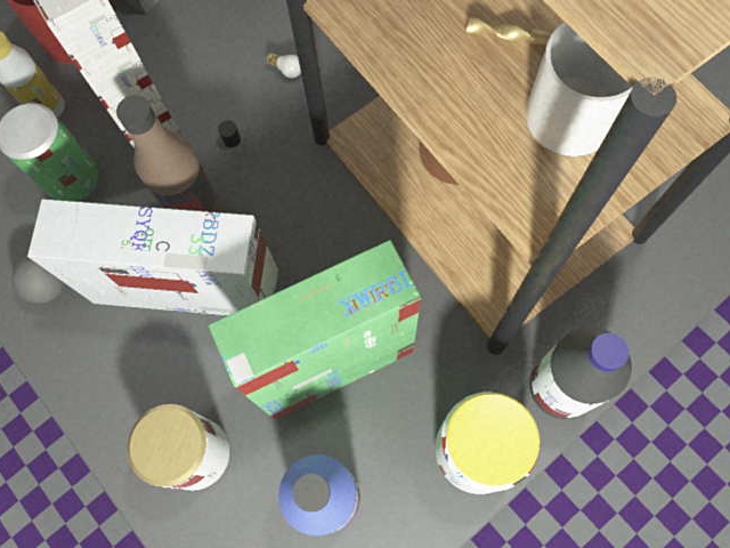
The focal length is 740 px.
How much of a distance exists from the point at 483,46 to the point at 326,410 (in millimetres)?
398

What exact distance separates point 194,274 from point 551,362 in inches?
13.29

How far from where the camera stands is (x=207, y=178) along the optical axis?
0.782 m

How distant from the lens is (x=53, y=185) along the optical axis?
2.681 feet

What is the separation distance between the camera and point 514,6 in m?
0.632

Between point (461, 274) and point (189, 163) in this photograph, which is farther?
point (461, 274)

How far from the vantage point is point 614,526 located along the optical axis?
1.499 meters

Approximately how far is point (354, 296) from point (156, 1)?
0.576 meters

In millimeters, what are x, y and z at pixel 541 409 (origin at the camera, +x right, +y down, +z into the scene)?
(184, 141, 775)

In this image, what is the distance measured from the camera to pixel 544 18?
627 millimetres

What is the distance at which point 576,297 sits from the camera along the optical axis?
0.813 meters

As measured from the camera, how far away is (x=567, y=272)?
81.6 cm

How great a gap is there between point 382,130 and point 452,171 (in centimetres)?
30.8

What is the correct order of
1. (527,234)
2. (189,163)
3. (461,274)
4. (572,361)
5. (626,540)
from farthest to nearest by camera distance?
1. (626,540)
2. (461,274)
3. (189,163)
4. (572,361)
5. (527,234)

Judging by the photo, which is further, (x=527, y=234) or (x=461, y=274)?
(x=461, y=274)

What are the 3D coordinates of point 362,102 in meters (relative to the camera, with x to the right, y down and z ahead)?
(-0.003, -0.209, 0.897)

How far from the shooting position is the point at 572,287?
2.662 feet
